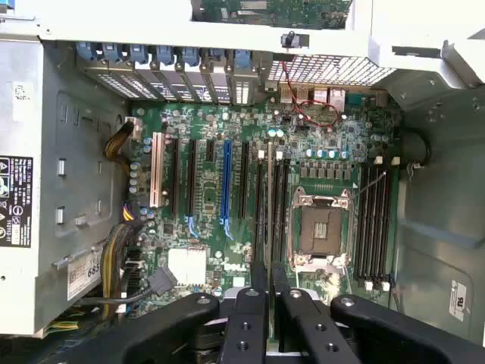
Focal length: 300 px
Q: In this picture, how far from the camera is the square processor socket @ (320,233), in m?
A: Maybe 0.355 m.
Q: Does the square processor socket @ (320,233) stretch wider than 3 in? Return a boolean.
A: False
